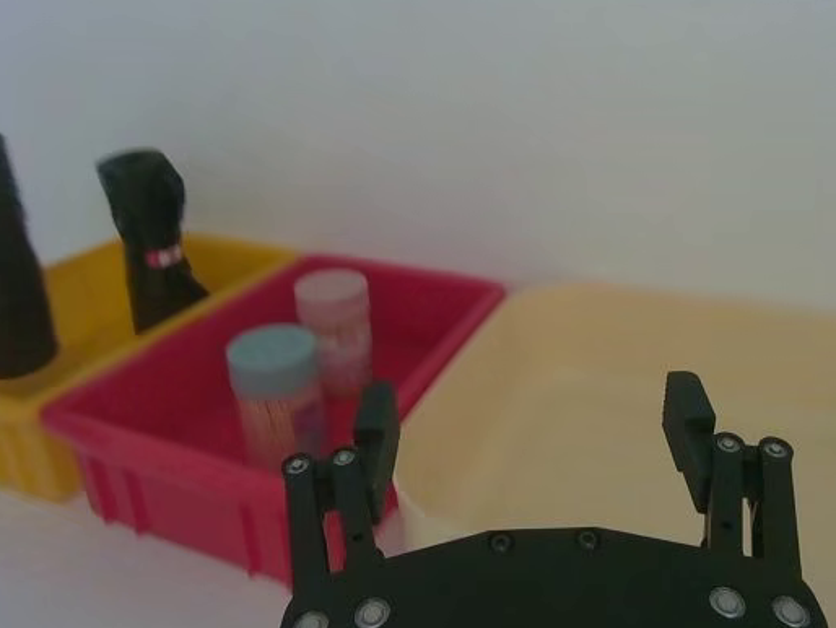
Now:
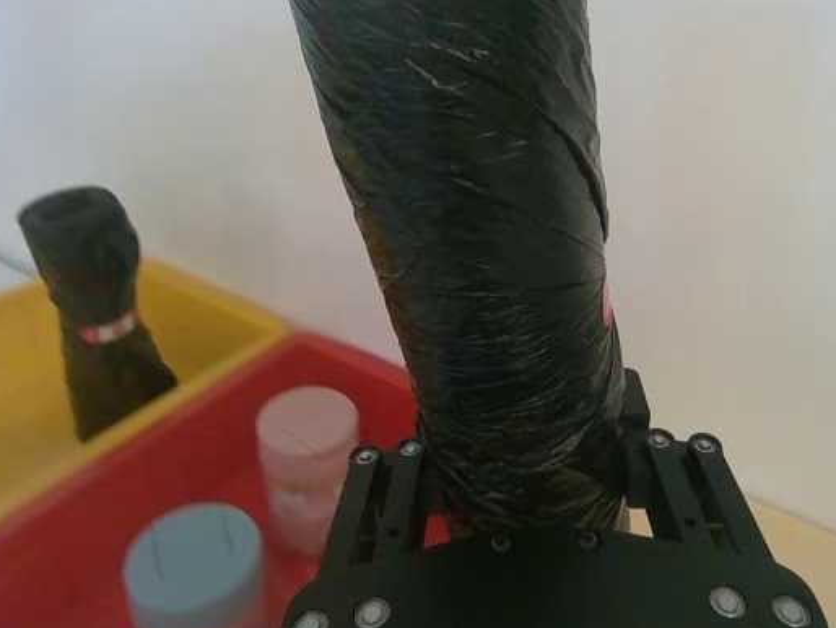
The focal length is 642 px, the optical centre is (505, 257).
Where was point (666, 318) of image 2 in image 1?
[576, 169]
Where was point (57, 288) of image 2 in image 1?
[128, 221]
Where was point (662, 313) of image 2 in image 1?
[573, 166]
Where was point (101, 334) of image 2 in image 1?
[161, 258]
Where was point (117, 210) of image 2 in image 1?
[166, 160]
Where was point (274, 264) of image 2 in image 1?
[281, 207]
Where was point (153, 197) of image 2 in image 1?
hidden
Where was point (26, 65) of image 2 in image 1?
[58, 91]
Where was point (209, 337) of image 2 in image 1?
[234, 277]
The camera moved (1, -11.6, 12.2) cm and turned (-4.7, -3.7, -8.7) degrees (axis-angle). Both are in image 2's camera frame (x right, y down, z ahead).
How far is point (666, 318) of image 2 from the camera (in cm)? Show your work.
Same point in image 1: (576, 169)
Lens distortion: small
With the camera's turn undone = (576, 169) rotated by (4.7, 3.7, 8.7) degrees = (636, 129)
Parallax in y = 129 - 318 = -189 px
Pixels from centre = 129 - 257 = -128 px
Depth = (focal length * move down - pixels from centre * move ahead) / parallax = (642 * (-11.6) - (-128) * 12.2) / (-189) = (-7447.2 - (-1561.6)) / (-189) = -5885.6 / (-189) = 31.1 cm
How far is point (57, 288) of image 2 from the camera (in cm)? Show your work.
Same point in image 1: (128, 221)
Lens distortion: small
With the camera's turn undone = (128, 221) rotated by (4.7, 3.7, 8.7) degrees = (191, 118)
Parallax in y = 118 - 288 = -170 px
Pixels from centre = 118 - 257 = -139 px
Depth = (focal length * move down - pixels from centre * move ahead) / parallax = (642 * (-11.6) - (-139) * 12.2) / (-170) = (-7447.2 - (-1695.8)) / (-170) = -5751.4 / (-170) = 33.8 cm
